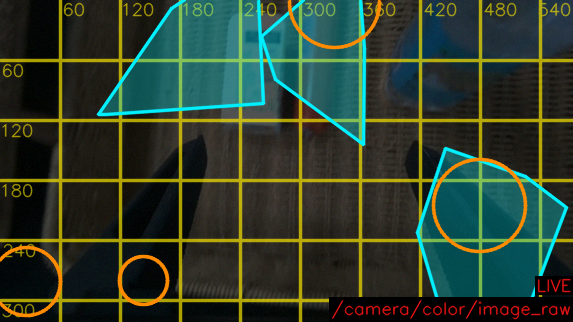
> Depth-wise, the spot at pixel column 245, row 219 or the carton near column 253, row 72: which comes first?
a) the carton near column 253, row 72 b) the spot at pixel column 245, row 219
a) the carton near column 253, row 72
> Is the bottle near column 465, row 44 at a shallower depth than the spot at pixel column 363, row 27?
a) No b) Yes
b) Yes
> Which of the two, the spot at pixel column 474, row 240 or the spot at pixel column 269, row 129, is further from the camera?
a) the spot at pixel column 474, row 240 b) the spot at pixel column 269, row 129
b) the spot at pixel column 269, row 129
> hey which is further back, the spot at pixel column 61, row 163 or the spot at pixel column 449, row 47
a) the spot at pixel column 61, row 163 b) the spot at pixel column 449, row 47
a) the spot at pixel column 61, row 163
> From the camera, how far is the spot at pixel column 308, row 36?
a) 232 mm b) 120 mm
a) 232 mm
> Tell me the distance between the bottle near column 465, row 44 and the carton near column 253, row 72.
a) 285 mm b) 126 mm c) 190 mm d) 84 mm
b) 126 mm
